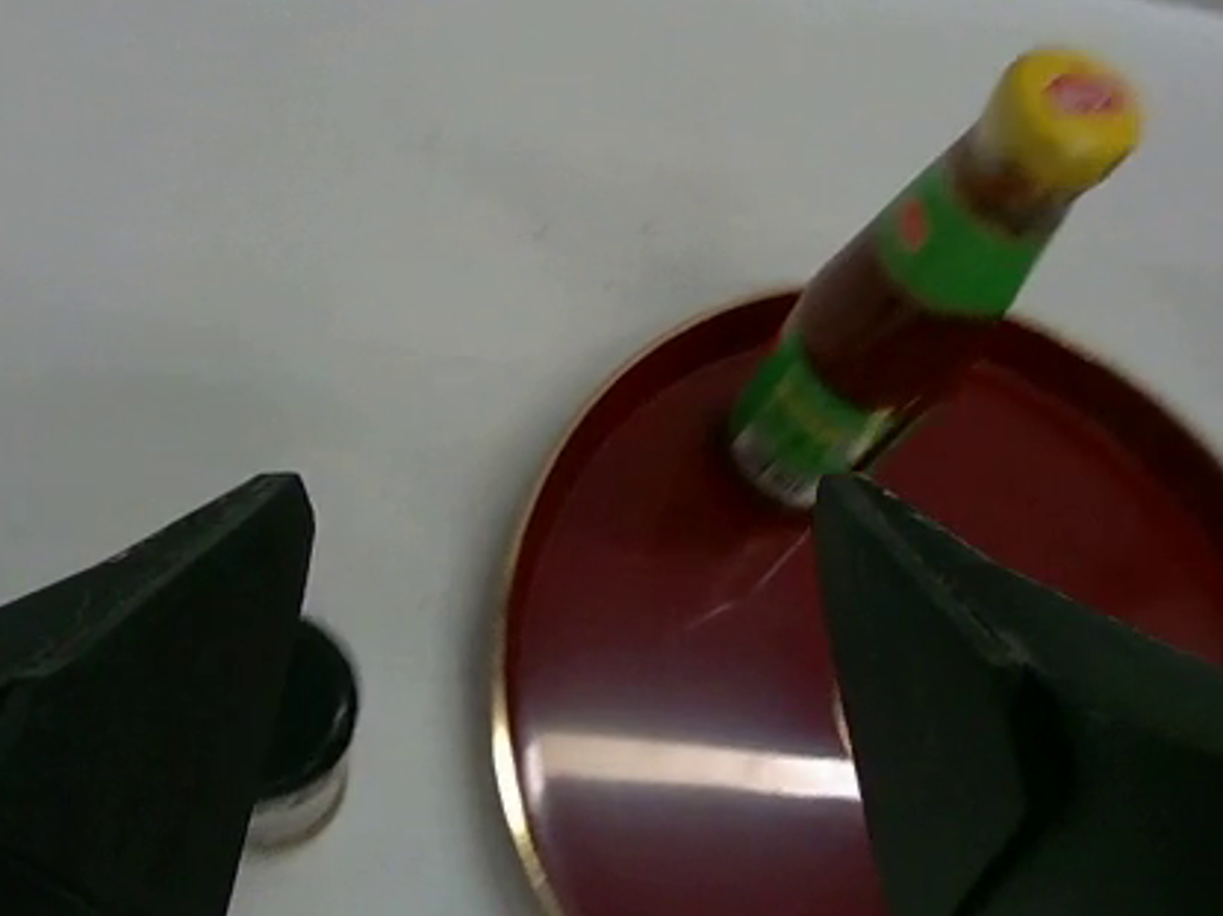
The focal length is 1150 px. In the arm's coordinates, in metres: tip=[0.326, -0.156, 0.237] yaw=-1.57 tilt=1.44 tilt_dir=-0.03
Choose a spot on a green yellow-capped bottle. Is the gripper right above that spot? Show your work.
Green yellow-capped bottle: at (926, 269)
Where the gripper would land: (394, 824)
Gap right in the picture ≈ 0.109 m
Gap up in the picture ≈ 0.112 m
Picture right, in the arm's axes = (cos(yaw), sin(yaw)) = (cos(-1.57), sin(-1.57)) = (0.001, -1.000)
Picture up, in the arm's axes = (-sin(yaw), cos(yaw)) = (1.000, 0.001)
Move = gap right * picture right + gap up * picture up = 0.109 * (0.001, -1.000) + 0.112 * (1.000, 0.001) = (0.112, -0.109) m
New position = tip + move = (0.326, -0.156) + (0.112, -0.109) = (0.438, -0.265) m
Distance to move = sqrt(0.112^2 + (-0.109)^2) = 0.156 m
Lined up (within 0.02 m)? 0.156 >= 0.02, so no
